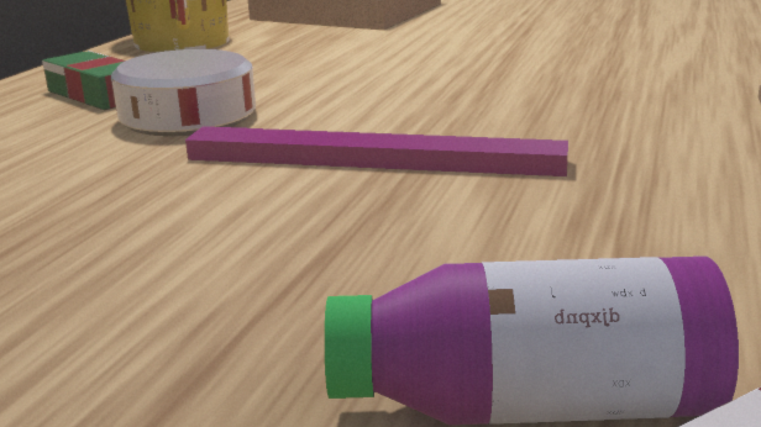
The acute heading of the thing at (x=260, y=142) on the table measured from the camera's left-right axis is 12°.
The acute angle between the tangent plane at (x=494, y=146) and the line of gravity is 89°.
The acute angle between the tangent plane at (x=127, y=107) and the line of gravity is 0°.
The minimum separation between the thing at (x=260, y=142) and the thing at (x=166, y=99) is 1.9 centimetres.
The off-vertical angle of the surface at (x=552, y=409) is 22°.
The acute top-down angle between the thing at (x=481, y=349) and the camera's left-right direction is 1°.
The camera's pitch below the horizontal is 24°.
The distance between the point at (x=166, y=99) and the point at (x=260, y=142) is 7.6 centimetres.
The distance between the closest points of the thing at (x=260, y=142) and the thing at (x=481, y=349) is 16.8 centimetres.
